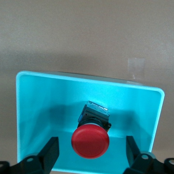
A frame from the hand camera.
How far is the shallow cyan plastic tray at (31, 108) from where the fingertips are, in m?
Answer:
0.082 m
